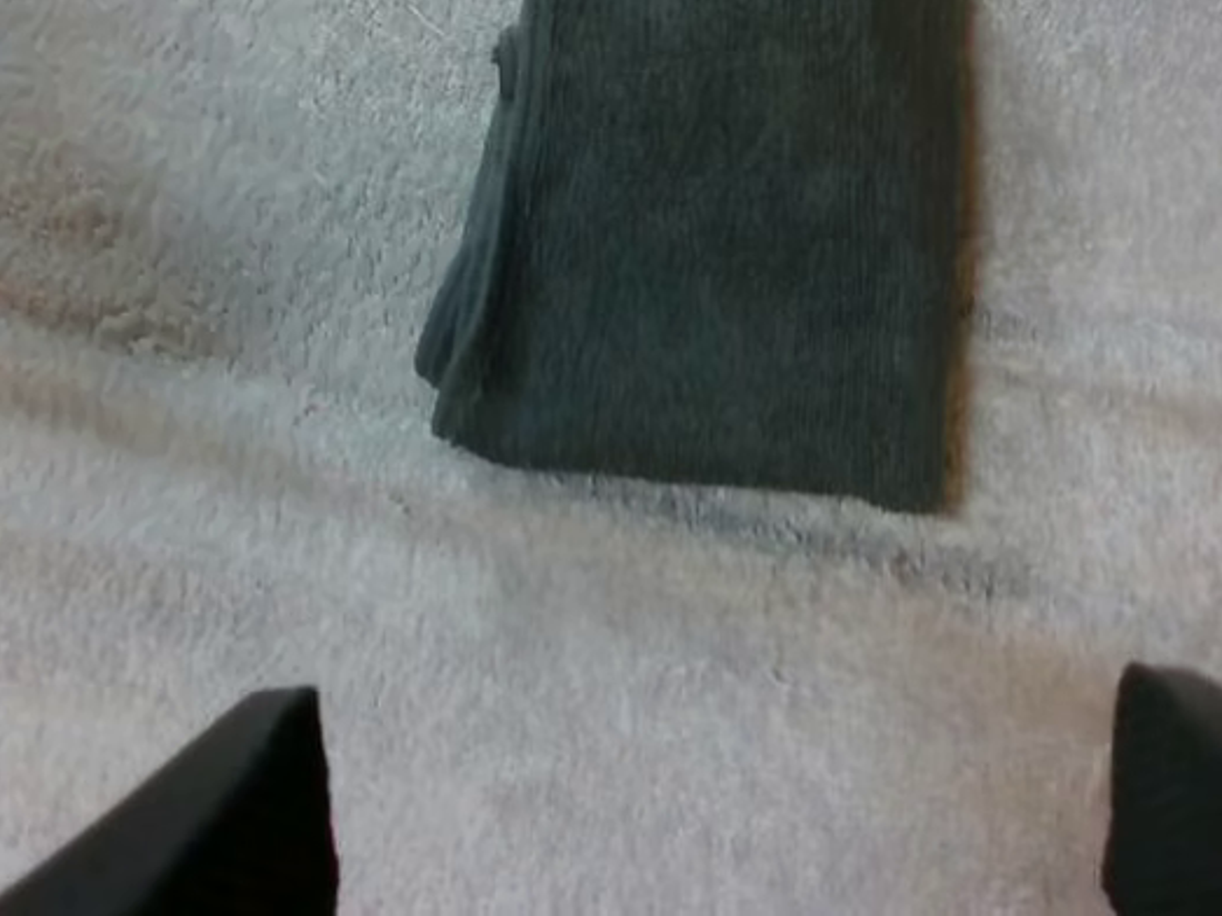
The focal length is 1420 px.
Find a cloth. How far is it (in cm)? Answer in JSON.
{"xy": [695, 290], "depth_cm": 34.0}
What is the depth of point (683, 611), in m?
0.331
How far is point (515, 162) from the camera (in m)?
0.365
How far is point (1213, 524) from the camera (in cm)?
29.5
